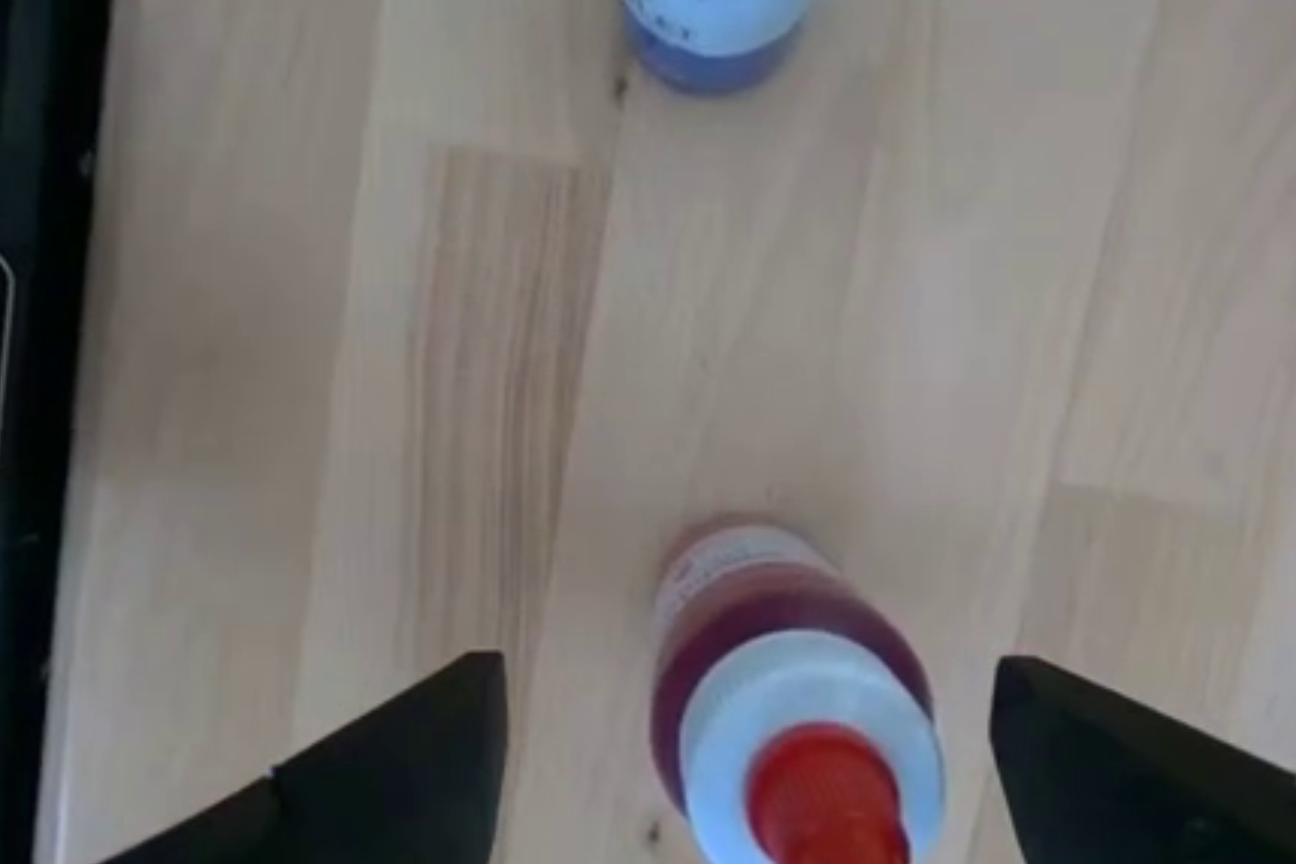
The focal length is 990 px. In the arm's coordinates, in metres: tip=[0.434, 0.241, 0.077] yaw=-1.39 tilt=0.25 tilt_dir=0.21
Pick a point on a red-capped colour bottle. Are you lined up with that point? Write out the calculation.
Red-capped colour bottle: at (799, 753)
Spot straight below the gripper: (764, 700)
Error right in the picture ≈ 0.002 m
Error up in the picture ≈ 0.000 m
Picture right, in the arm's axes = (cos(yaw), sin(yaw)) = (cos(-1.39), sin(-1.39)) = (0.180, -0.984)
Picture up, in the arm's axes = (-sin(yaw), cos(yaw)) = (0.984, 0.180)
Move = error right × picture right + error up × picture up = 0.002 × (0.180, -0.984) + 0.000 × (0.984, 0.180) = (0.000, -0.002) m
Target = tip + move = (0.434, 0.241) + (0.000, -0.002) = (0.434, 0.239) m
Distance to move = √(0.000² + (-0.002)²) = 0.002 m
Lined up (within 0.02 m)? 0.002 < 0.02, so yes
